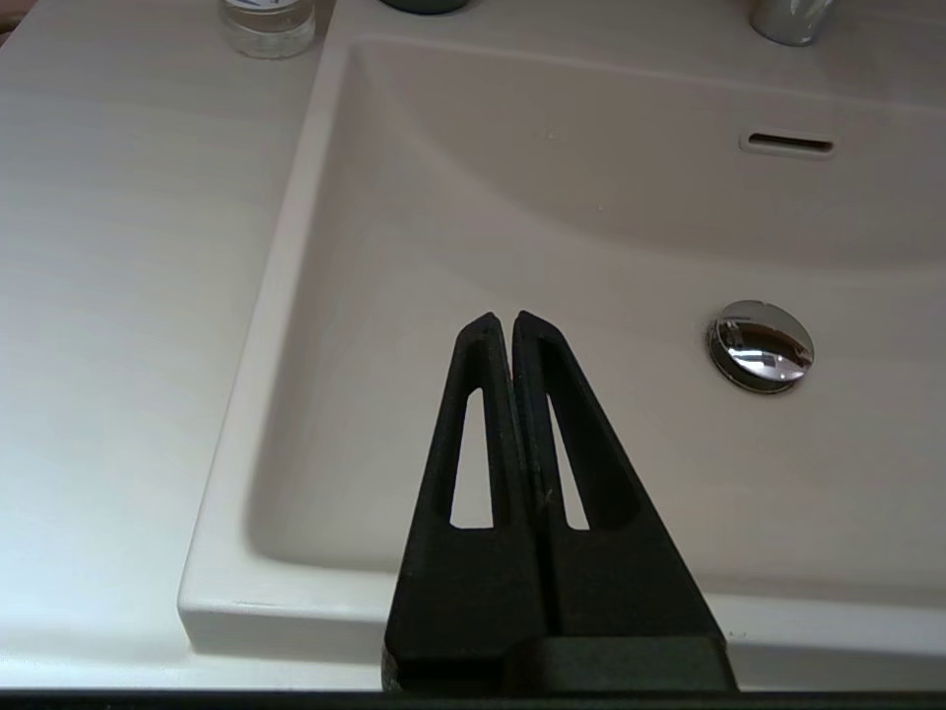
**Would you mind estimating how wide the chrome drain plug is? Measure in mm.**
68 mm.

